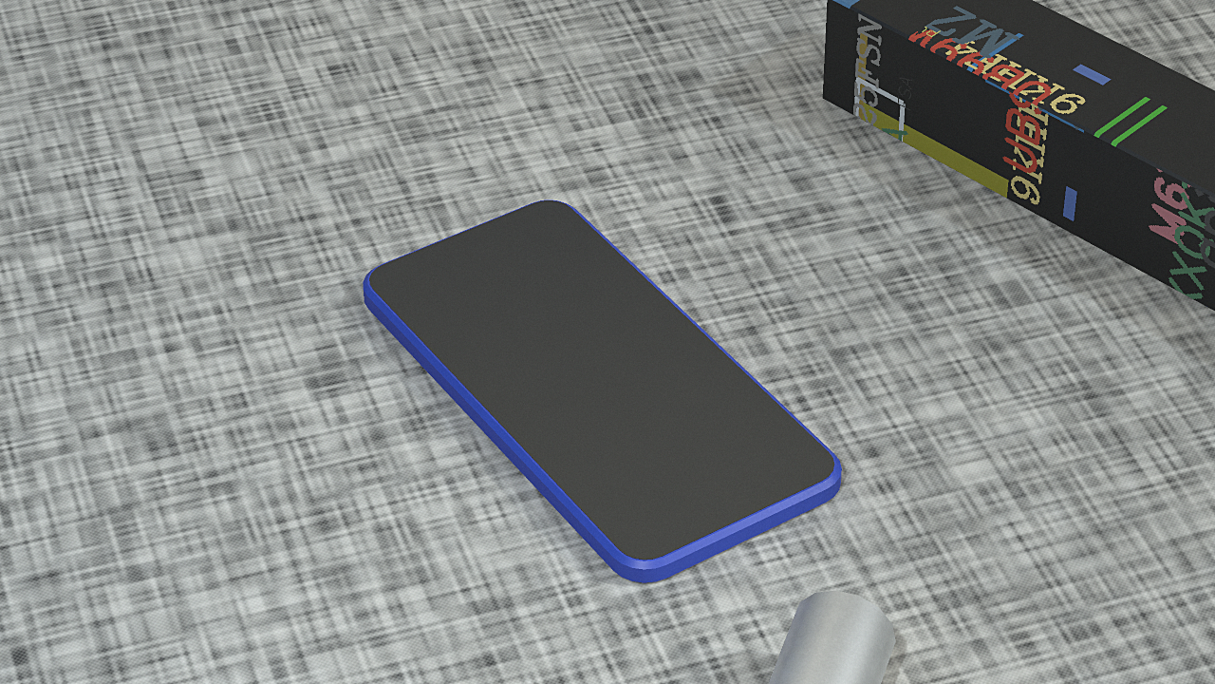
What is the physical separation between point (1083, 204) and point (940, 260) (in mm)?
46

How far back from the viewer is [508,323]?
0.898m

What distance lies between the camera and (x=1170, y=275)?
0.918m

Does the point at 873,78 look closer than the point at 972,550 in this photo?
No

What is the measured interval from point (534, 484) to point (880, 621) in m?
0.116

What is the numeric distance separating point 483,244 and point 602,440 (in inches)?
3.68

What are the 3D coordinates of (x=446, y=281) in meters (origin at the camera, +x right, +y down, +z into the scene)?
(-0.047, -0.018, 0.913)

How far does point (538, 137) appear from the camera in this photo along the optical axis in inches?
38.57

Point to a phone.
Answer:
[602,389]

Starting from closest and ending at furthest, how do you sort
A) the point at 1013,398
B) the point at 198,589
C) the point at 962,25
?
the point at 198,589 → the point at 1013,398 → the point at 962,25

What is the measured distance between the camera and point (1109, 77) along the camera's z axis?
0.933m

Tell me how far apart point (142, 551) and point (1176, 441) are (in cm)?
28.8

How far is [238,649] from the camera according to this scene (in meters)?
0.812

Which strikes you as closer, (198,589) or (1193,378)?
(198,589)

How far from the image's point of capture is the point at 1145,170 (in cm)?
90.4

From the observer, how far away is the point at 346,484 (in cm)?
85.9

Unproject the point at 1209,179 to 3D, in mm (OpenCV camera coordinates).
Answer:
(173, -47, 895)

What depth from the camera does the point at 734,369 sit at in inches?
34.73
